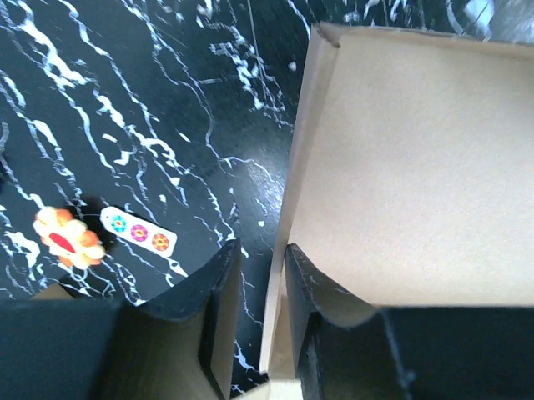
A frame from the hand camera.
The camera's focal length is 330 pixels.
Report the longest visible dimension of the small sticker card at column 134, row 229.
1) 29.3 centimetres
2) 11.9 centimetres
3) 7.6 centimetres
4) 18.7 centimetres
3)
